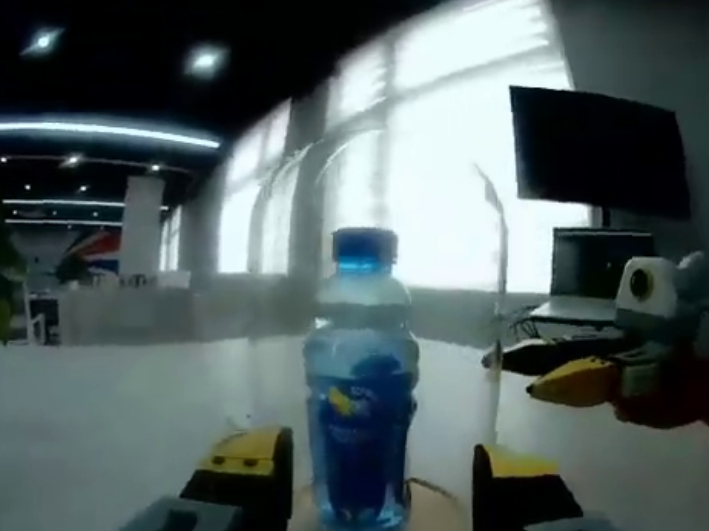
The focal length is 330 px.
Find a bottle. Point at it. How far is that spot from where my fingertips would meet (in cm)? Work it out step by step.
Where the fingertips would meet: at (387, 420), depth ≈ 12.4 cm
Bottle: at (361, 347), depth ≈ 17.0 cm
Forward = object depth − fingertip depth = 17.0 − 12.4 = 4.6 cm
Right of the fingertips ≈ -1.5 cm
Down from the fingertips ≈ -2.3 cm
Straight-line distance = √(forward² + right² + down²) = √(4.6² + (-1.5)² + (-2.3)²) = 5.4 cm
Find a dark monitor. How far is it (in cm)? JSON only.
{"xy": [590, 148], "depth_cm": 77.5}
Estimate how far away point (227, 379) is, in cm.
57.0
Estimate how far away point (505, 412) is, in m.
0.470
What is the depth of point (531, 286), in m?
1.339
